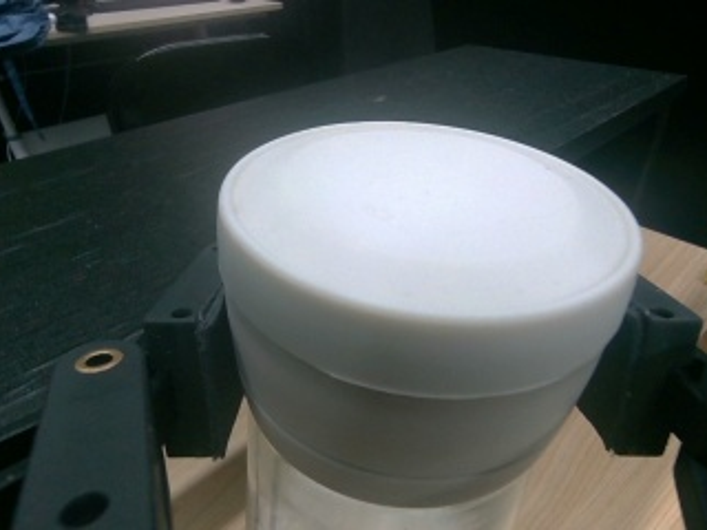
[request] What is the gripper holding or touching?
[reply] Its fingers are on either side of a clear jar's white lid and appear to be gripping it.
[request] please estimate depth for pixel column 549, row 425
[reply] approx. 2.8 inches
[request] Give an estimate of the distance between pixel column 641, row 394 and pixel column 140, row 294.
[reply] approx. 5.3 inches
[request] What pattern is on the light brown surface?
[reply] It has a wood-grain pattern.
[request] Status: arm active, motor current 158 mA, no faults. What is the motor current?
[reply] The motor current is 158 mA.
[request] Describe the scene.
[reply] A clear jar with a wide white lid sits between two black gripper fingers, above a light wood-look surface. A long black table stretches behind it. The background is dark, with part of a lighter desk and some blue material at the top left.
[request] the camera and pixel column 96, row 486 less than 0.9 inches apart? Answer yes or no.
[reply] no
